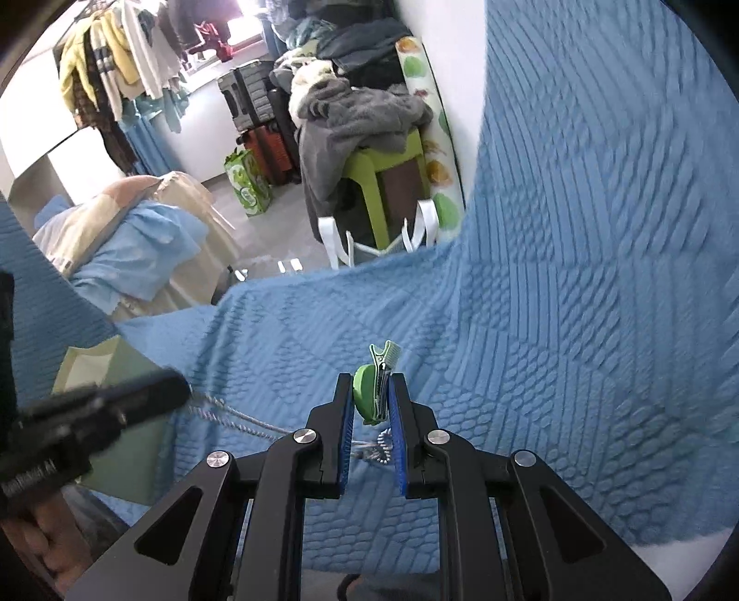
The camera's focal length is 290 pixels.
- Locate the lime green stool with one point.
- (373,202)
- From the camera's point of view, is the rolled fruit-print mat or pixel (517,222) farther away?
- The rolled fruit-print mat
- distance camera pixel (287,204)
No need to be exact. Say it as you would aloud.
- One hundred forty-four centimetres
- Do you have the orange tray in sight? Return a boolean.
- False
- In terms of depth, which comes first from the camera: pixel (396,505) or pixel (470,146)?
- Pixel (396,505)
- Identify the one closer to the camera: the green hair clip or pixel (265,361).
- The green hair clip
